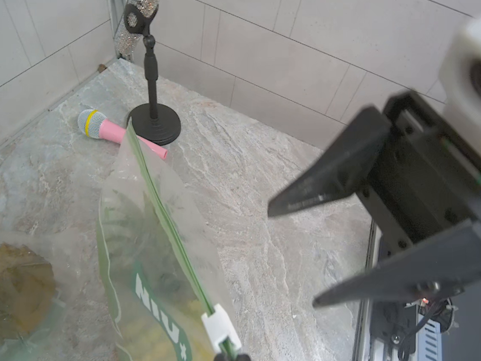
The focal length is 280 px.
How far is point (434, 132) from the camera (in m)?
0.15
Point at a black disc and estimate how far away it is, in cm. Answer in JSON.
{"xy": [158, 130], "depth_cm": 59.6}
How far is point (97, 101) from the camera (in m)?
0.63
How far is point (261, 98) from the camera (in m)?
0.72
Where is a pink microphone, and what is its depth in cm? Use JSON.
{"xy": [93, 123], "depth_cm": 54.1}
